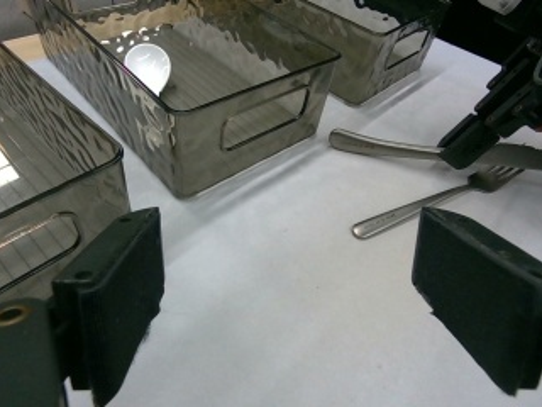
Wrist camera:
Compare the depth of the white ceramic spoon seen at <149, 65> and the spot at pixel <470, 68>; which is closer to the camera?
the white ceramic spoon seen at <149, 65>
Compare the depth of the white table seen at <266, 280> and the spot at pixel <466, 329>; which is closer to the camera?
the spot at pixel <466, 329>
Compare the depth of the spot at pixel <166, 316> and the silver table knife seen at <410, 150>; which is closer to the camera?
the spot at pixel <166, 316>
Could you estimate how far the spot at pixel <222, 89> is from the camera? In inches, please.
14.5 in
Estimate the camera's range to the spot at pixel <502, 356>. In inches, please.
2.8 in
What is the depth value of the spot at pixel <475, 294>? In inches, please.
3.1 in
